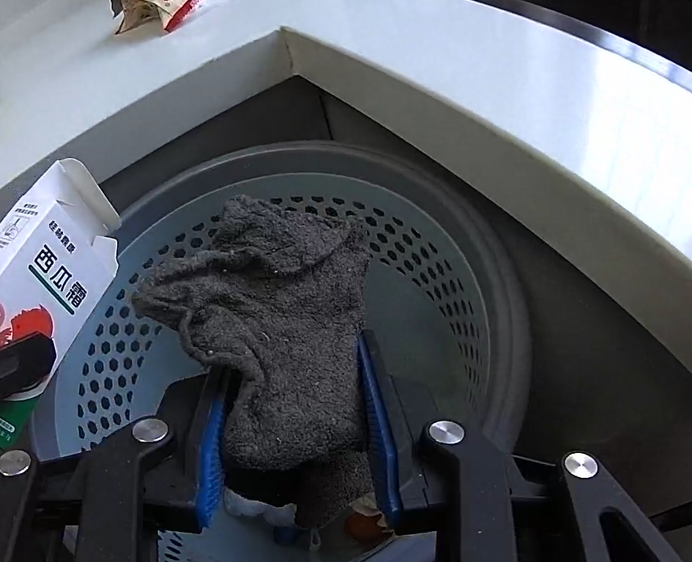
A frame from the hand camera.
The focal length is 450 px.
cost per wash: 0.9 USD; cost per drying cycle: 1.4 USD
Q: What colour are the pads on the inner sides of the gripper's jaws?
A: Blue.
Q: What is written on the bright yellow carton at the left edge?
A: The carton at the left edge is mostly white rather than yellow, and its large dark characters read 西瓜霜.
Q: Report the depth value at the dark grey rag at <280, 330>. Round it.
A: From the look of it, the dark grey rag at <280, 330> is 4 inches from the camera.
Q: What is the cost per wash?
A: The cost per wash is 0.9 USD.
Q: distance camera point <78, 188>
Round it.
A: The depth at point <78, 188> is 7 inches.
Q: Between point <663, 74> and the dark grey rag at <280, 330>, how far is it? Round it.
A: Taking depth into account, the dark grey rag at <280, 330> and point <663, 74> are 8 inches apart.
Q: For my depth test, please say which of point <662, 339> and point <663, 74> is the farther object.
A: Between point <662, 339> and point <663, 74>, the object deeper in the scene is point <663, 74>.
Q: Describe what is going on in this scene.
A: A black gripper is holding a dark, fuzzy cloth over a round container with holes in its sides. A printed carton is at the left edge, and a pale counter surrounds the recessed area where the container sits. A few other items can be partly seen beneath the cloth.
